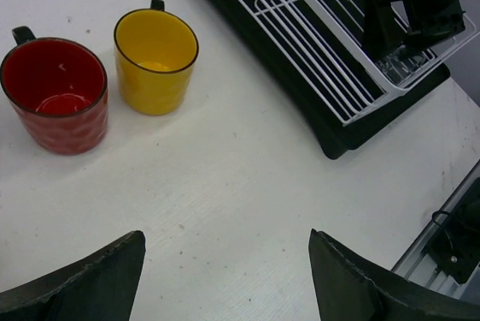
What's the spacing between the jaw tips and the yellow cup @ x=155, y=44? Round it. 0.34 m
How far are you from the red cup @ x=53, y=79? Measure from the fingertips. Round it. 0.31 m
